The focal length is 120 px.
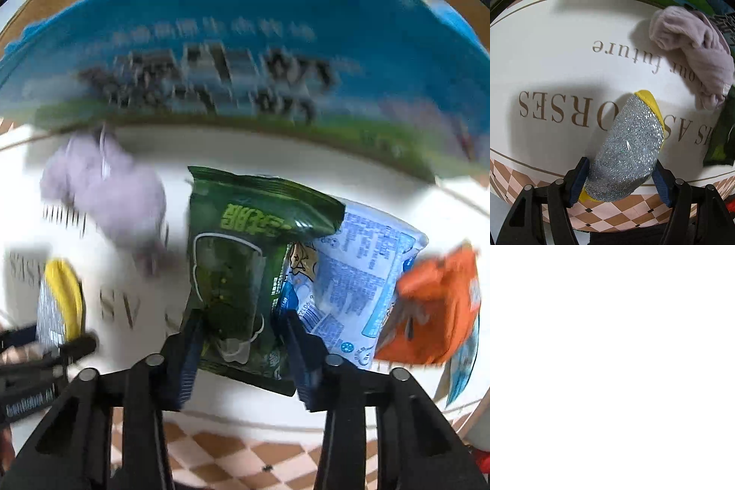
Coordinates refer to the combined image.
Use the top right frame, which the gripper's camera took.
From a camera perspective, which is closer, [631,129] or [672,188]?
[672,188]

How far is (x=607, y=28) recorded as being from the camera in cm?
7.4

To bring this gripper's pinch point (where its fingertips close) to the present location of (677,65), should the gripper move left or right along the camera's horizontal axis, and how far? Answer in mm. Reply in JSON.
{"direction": "right", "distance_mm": 54}

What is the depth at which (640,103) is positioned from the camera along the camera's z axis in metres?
0.081

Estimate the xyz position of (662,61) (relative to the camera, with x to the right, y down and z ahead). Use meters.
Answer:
(0.043, -0.055, 0.086)

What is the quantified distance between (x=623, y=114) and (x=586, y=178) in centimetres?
6.7

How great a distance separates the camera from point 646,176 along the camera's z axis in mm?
89

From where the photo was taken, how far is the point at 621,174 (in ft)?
0.288

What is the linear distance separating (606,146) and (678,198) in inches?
2.53

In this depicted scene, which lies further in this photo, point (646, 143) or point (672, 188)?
point (646, 143)

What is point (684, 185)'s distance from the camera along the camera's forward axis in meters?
0.058

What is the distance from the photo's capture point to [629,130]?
8.3 centimetres

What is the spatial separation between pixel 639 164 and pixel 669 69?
87mm

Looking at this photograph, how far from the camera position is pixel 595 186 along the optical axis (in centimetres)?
10.0

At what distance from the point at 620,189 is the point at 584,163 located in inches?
1.61

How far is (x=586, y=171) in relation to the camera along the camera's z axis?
0.332 ft

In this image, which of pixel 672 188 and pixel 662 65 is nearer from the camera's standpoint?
pixel 672 188

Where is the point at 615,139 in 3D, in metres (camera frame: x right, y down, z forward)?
(0.002, 0.012, 0.086)

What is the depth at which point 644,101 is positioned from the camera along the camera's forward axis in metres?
0.081

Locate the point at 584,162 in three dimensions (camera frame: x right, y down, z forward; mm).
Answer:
(-26, 37, 102)

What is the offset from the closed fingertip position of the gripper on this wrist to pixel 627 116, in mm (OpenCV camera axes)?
(5, -44, -45)

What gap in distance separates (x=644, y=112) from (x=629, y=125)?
1.4 centimetres

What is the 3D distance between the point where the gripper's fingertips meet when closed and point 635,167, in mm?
45
